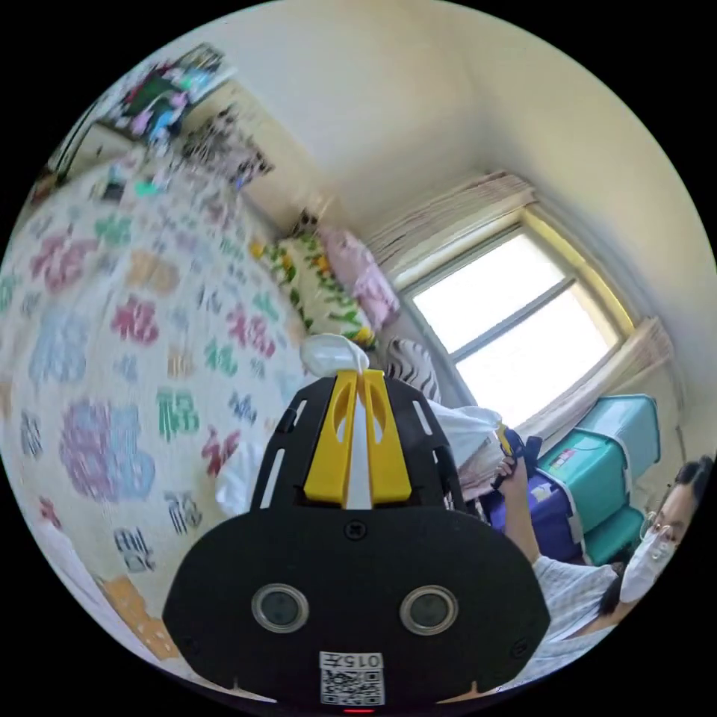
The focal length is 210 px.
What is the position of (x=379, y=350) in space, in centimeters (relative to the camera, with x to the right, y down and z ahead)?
(11.1, -9.2, 125.3)

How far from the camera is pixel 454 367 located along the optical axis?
4.298 ft

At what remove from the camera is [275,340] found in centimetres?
71.2

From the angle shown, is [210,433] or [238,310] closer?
[210,433]

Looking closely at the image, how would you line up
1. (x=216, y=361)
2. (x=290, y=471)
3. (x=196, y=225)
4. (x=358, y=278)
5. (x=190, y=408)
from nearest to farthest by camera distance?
(x=290, y=471) < (x=190, y=408) < (x=216, y=361) < (x=196, y=225) < (x=358, y=278)

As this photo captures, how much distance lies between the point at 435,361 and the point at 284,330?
0.924 meters

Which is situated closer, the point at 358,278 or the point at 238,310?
the point at 238,310

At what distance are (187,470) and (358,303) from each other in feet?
3.457

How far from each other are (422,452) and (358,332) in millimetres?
992

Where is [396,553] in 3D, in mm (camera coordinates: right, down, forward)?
(9, 47, 40)

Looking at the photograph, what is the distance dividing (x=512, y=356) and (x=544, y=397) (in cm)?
36.1

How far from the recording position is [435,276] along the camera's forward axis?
1581 mm

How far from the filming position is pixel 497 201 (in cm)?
117.0

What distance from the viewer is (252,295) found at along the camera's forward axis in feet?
2.326

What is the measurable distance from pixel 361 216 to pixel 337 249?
773mm

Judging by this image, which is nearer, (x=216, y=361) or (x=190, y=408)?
(x=190, y=408)

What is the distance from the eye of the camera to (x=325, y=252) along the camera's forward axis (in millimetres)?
1174

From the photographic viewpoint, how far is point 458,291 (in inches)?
58.83

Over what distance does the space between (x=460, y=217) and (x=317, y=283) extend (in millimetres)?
1283

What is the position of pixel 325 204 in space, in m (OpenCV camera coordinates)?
(-0.290, -1.299, 1.378)

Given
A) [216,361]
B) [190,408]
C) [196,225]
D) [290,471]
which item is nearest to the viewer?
[290,471]

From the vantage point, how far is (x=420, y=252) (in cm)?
142.2

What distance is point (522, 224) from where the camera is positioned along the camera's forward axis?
1.291 metres
